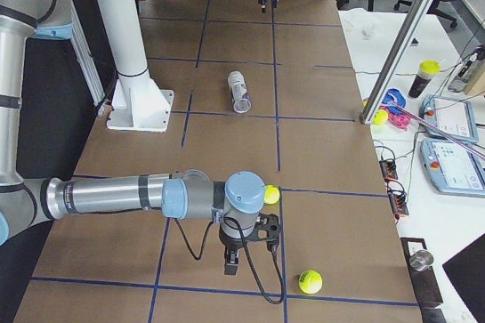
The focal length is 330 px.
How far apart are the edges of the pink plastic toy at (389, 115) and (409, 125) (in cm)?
10.3
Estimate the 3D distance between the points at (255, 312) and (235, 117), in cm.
85.0
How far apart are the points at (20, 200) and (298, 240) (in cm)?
82.6
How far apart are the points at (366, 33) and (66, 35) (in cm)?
195.7
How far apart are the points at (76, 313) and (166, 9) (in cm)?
182.4
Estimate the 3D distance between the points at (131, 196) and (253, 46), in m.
1.384
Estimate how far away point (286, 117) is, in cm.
146.0
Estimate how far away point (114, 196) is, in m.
0.725
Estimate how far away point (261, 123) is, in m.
1.446
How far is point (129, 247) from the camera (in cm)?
109.7
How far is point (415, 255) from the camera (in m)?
1.088
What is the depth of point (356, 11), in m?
2.196
